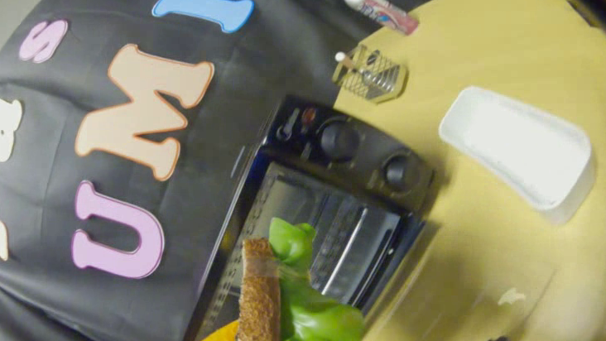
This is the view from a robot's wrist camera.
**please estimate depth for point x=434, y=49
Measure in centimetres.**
38.9 cm

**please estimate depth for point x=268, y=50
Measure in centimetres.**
66.2 cm

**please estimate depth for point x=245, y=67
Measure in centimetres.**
64.8 cm

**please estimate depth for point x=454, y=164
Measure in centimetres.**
27.5 cm

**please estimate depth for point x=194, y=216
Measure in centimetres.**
62.7 cm

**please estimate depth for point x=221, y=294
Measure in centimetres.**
18.0 cm

